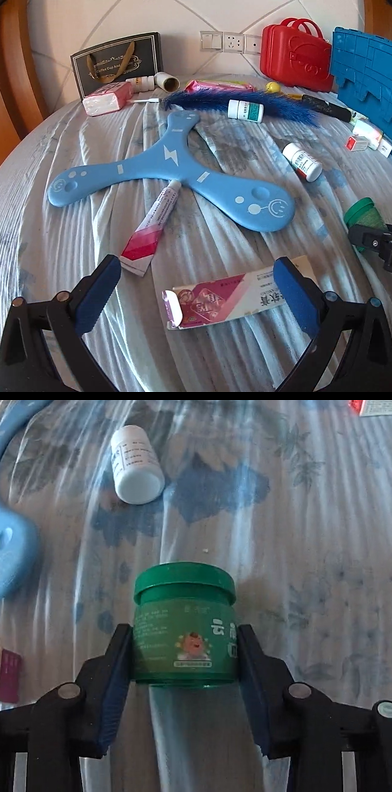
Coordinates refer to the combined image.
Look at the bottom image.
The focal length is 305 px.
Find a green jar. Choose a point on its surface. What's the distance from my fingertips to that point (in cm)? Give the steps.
Where the fingertips would meet: at (186, 638), depth ≈ 12.9 cm
Green jar: at (184, 623), depth ≈ 10.2 cm
Ahead = object depth − fingertip depth = 10.2 − 12.9 = -2.7 cm
Right of the fingertips ≈ -0.1 cm
Down from the fingertips ≈ -1.3 cm
Total distance = √(ahead² + right² + down²) = √((-2.7)² + (-0.1)² + (-1.3)²) = 3.0 cm
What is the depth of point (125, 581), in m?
0.154
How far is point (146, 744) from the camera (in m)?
0.114
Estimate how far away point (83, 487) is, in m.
0.193
